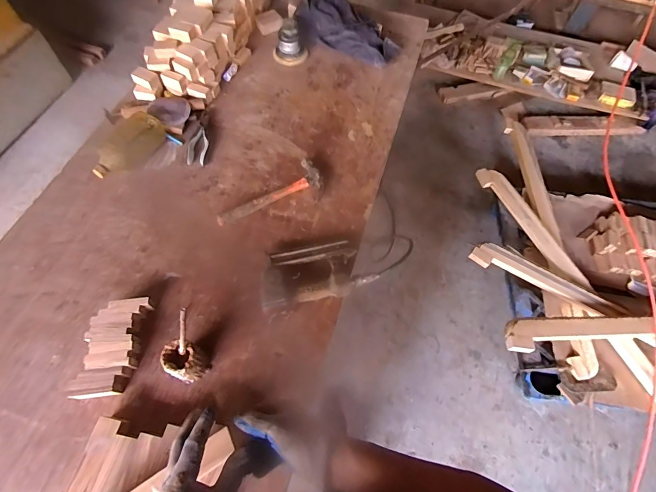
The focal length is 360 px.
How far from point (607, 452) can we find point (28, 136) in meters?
3.02

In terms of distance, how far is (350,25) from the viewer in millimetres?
1171

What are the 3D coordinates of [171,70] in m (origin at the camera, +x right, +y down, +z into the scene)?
(-0.454, -0.510, 1.037)

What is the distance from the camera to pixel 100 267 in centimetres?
83.6

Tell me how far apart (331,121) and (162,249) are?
59.9 cm

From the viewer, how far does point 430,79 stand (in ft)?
7.26

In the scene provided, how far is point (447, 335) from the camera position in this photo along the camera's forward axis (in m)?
1.52

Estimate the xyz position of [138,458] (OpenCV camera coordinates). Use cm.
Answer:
(-33.3, 37.4, 62.8)

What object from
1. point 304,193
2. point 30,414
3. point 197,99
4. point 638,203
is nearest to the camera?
point 30,414

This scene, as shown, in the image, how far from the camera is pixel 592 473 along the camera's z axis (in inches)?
51.69

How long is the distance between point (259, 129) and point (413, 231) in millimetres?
975

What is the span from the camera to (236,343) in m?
0.77

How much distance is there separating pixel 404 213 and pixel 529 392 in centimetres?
92.1

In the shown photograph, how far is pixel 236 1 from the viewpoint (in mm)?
1151

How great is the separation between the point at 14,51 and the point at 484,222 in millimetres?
2466

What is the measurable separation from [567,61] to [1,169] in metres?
3.13

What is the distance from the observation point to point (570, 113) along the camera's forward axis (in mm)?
2085

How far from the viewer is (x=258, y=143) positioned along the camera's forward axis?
1028 mm

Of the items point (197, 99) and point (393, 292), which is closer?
point (197, 99)

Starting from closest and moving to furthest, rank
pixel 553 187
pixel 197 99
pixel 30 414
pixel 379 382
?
pixel 30 414, pixel 197 99, pixel 379 382, pixel 553 187

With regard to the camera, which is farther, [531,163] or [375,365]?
[531,163]

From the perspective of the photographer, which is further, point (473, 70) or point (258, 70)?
point (473, 70)

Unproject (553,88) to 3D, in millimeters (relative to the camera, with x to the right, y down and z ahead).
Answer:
(1298, -905, 2053)
